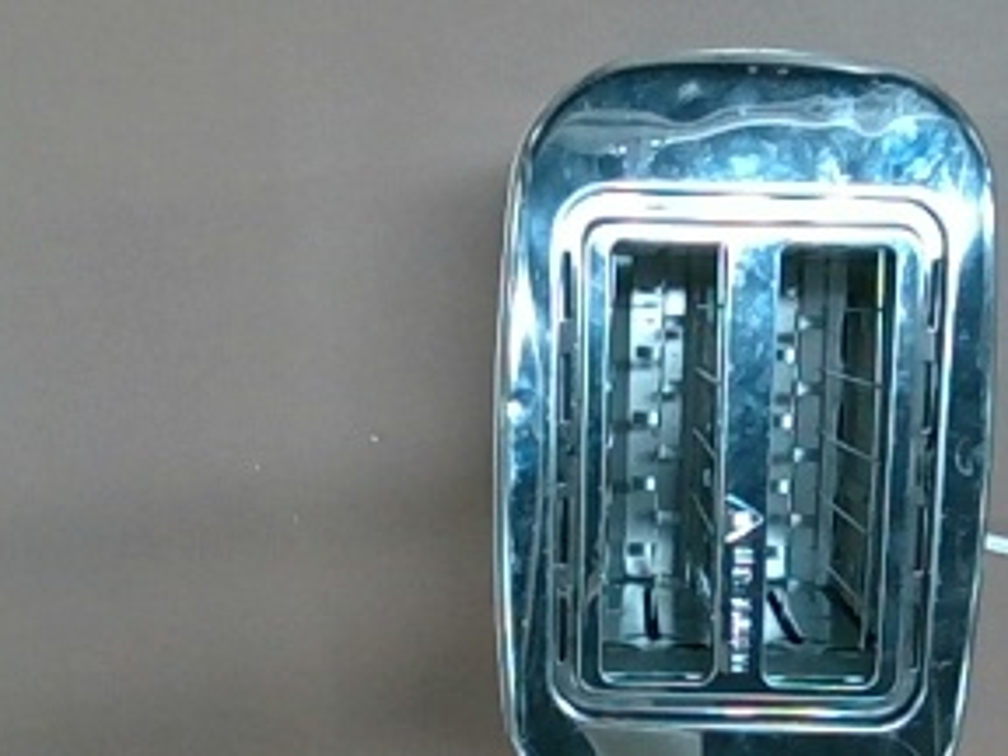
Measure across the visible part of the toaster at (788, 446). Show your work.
Real size ≈ 15.4 cm
Edges: (498, 446), (988, 446)
Apparent size = 988 − 498 = 490 px
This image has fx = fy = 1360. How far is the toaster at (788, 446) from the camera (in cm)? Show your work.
Depth = focal length × real size ÷ apparent size = 1360 × 15.4 ÷ 490 = 42.7 cm
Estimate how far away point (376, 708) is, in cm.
62.1
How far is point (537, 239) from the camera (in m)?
0.416
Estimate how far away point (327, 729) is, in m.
0.623
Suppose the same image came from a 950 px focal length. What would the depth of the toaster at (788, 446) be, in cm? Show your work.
Depth = focal length × real size ÷ apparent size = 950 × 15.4 ÷ 490 = 29.9 cm
